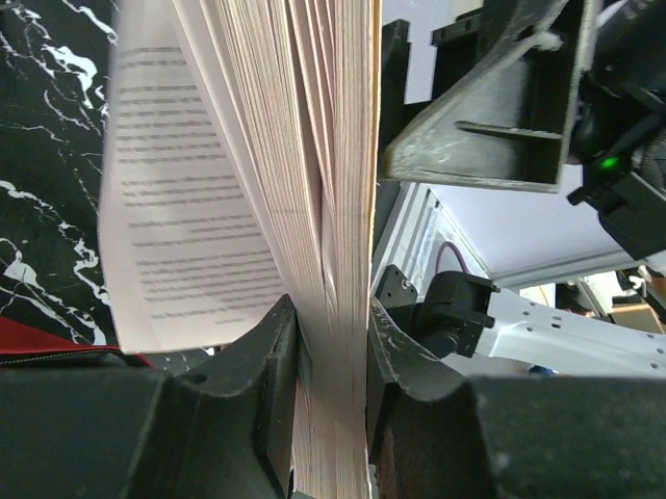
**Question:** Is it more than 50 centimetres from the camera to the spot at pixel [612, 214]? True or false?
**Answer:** false

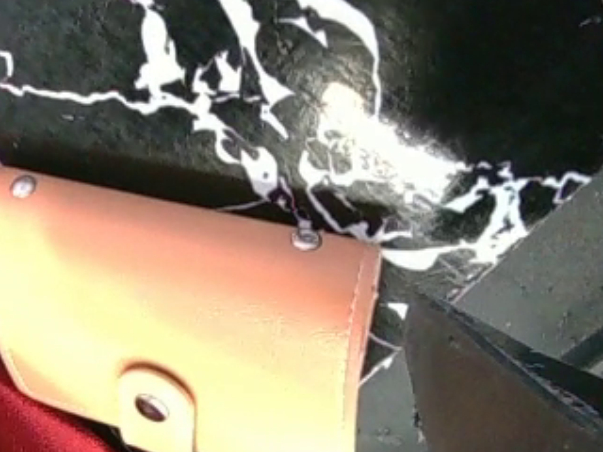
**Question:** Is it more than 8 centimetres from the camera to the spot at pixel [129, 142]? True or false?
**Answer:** true

